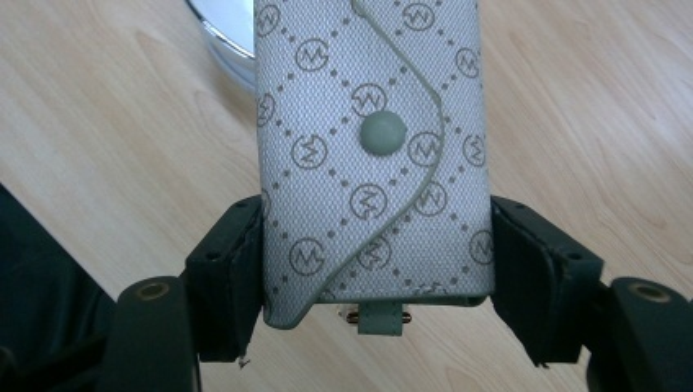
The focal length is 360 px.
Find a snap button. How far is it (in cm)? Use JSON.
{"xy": [383, 133], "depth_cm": 8.1}
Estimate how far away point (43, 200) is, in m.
0.229
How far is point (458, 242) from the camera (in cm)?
8.4
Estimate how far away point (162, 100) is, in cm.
24.5
